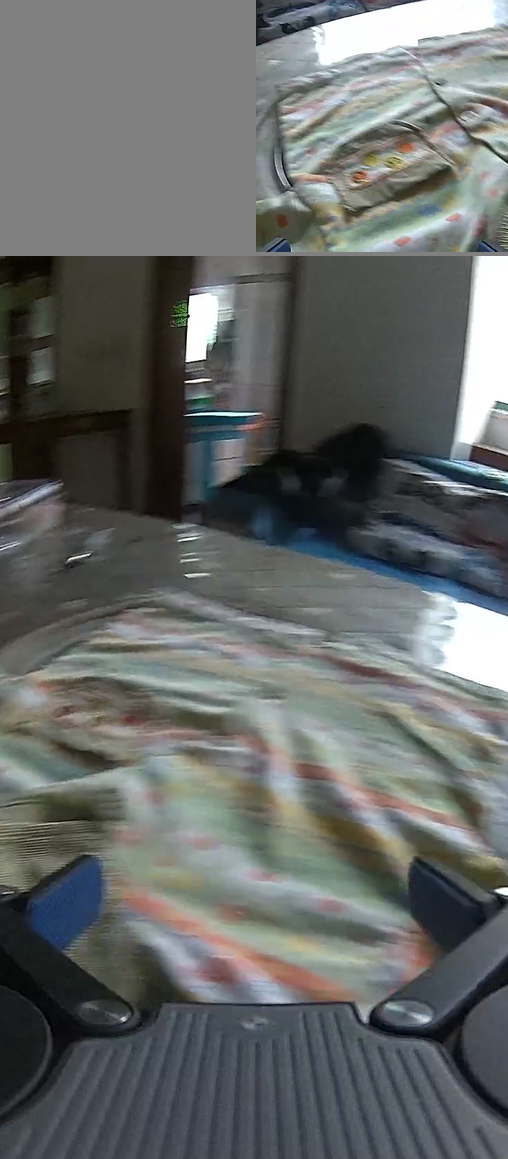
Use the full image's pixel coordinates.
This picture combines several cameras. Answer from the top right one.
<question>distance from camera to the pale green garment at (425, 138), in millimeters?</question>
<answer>About 258 mm from the camera.</answer>
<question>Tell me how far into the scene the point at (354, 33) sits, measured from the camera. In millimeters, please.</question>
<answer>Estimated at 492 mm.</answer>
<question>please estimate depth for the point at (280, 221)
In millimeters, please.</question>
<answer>That's 202 mm.</answer>
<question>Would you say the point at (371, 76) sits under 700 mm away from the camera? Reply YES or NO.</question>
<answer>YES.</answer>
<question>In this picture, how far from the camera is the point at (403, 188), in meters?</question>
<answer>Estimated at 0.22 m.</answer>
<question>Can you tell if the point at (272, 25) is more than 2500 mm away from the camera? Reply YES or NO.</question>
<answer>NO.</answer>
